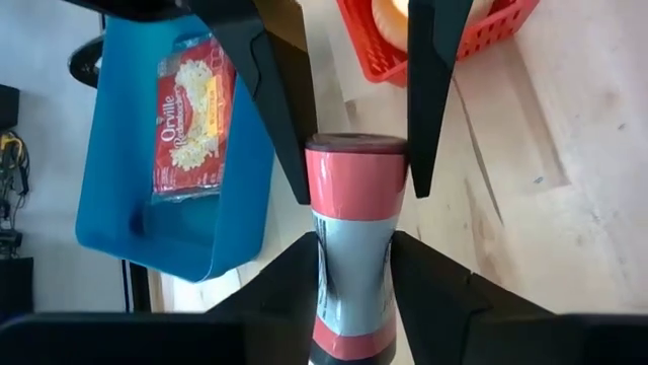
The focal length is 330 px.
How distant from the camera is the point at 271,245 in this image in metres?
0.30

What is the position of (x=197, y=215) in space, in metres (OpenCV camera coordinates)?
(-0.133, 0.031, 0.338)

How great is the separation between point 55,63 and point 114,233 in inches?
100.21

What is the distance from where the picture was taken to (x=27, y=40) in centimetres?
234.2

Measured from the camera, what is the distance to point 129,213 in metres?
0.36

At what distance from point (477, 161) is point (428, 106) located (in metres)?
0.18

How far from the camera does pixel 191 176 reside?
0.31m

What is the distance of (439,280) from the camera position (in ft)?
0.23

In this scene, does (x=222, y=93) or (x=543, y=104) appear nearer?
(x=543, y=104)

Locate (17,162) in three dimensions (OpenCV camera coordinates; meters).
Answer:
(-2.101, -0.155, 2.207)

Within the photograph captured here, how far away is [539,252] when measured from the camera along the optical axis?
208mm

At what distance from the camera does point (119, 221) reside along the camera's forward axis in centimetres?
34.9

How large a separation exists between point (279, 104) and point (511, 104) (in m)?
0.20

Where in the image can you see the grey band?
(354,265)

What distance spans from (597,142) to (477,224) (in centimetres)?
8.6

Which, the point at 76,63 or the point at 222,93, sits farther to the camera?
the point at 76,63

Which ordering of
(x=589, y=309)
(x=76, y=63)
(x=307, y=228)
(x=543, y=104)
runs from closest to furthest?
(x=589, y=309) < (x=543, y=104) < (x=307, y=228) < (x=76, y=63)

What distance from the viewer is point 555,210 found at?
0.21 metres
